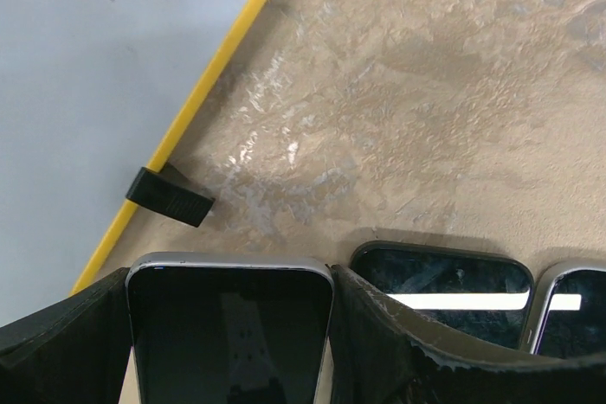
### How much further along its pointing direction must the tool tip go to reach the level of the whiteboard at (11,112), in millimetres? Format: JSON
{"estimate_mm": 9}

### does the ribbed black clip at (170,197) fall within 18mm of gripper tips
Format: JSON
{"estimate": false}

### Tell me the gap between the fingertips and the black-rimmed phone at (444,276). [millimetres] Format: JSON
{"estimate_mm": 85}

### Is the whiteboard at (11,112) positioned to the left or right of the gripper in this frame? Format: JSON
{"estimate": "left"}

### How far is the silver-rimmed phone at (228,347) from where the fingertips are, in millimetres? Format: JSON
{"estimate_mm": 28}

